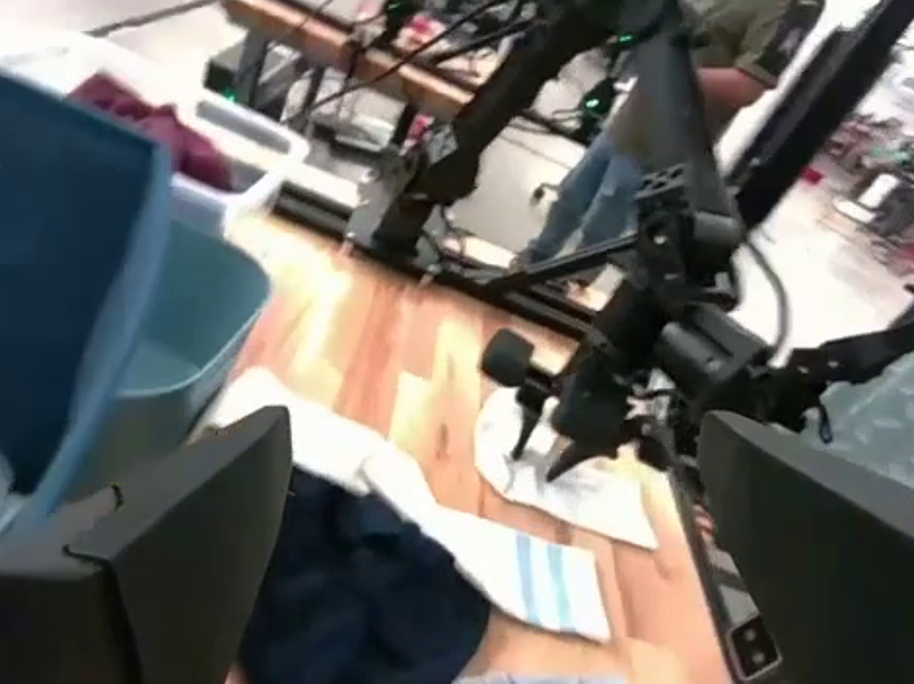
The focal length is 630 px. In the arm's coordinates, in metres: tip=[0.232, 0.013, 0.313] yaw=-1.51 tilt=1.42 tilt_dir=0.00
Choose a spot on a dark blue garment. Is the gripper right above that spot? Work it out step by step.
Dark blue garment: at (368, 616)
Going straight down, the gripper lands: below the image
Error right in the image ≈ 0.055 m
Error up in the image ≈ 0.180 m
Image right, in the arm's axes = (cos(yaw), sin(yaw)) = (cos(-1.51), sin(-1.51)) = (0.061, -0.998)
Image up, in the arm's axes = (-sin(yaw), cos(yaw)) = (0.998, 0.061)
Move = error right × image right + error up × image up = 0.055 × (0.061, -0.998) + 0.180 × (0.998, 0.061) = (0.183, -0.044) m
New position = tip + move = (0.232, 0.013) + (0.183, -0.044) = (0.415, -0.031) m
Length of the move = √(0.183² + (-0.044)²) = 0.188 m
Lined up (within 0.02 m)? 0.188 ≥ 0.02, so no
